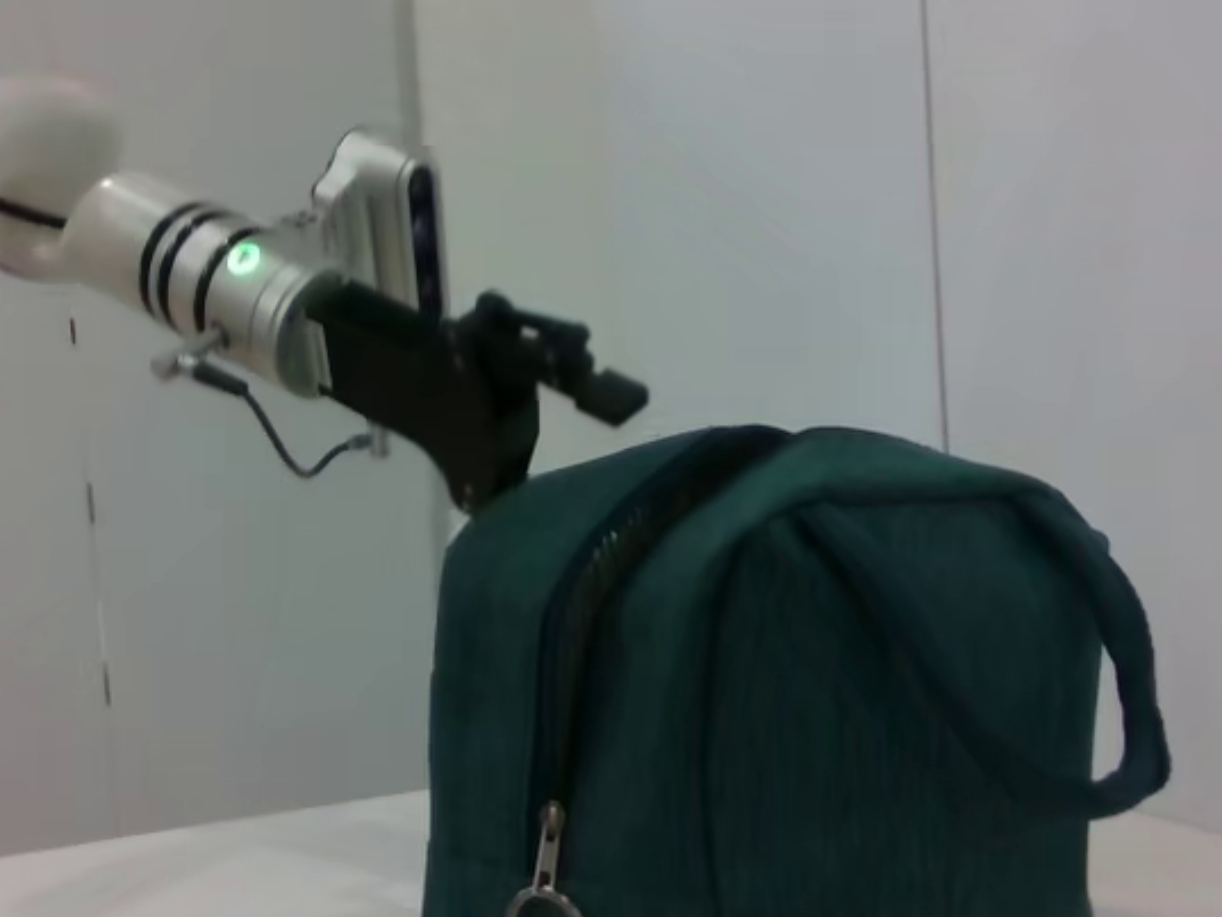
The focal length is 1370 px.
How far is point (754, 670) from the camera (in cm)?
36.3
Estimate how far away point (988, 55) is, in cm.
68.3
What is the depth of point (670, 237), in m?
0.939
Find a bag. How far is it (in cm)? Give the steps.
Position in the image: (765, 754)
Opposite edges: (428, 758), (1168, 758)
Size in the image = 1168 - 428 = 740 px
Actual size ≈ 21.4 cm
Depth = focal length · actual size / size in the image = 1370 · 21.4 / 740 = 39.6 cm
